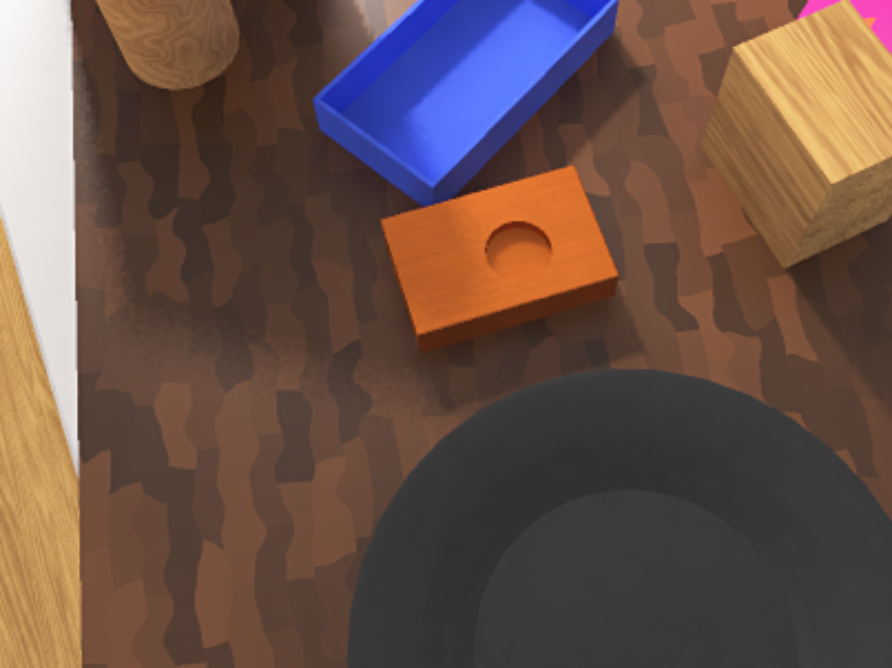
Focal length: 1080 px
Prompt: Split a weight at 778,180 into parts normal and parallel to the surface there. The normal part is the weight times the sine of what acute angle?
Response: 0°.

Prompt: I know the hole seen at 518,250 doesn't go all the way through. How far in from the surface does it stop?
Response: 0.2 inches.

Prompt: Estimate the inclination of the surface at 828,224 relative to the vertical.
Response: 0°.

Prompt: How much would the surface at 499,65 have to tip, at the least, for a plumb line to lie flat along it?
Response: 90°.

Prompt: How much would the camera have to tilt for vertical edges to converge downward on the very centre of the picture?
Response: 23°.

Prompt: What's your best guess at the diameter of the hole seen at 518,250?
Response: 1.0 inches.

